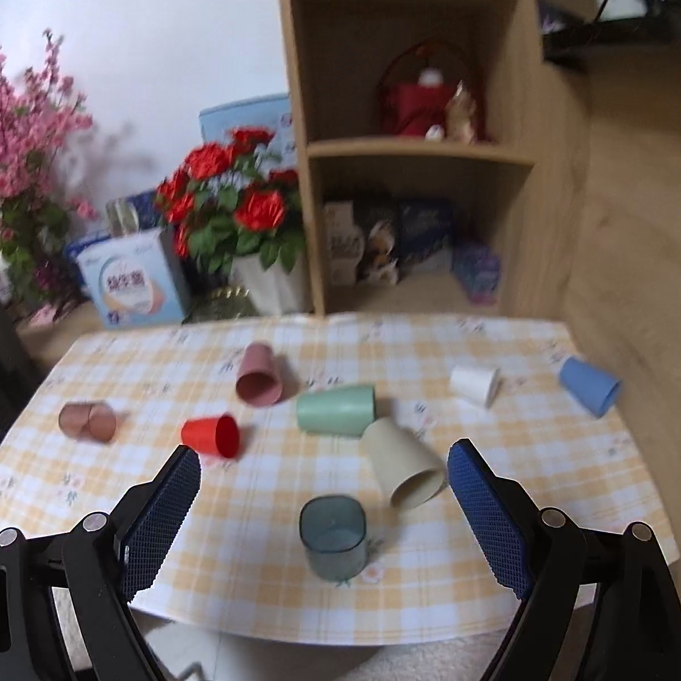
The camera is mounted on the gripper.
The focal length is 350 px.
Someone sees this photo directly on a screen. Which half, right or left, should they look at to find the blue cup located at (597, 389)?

right

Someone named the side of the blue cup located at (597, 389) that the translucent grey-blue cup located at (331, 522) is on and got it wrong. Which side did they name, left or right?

right

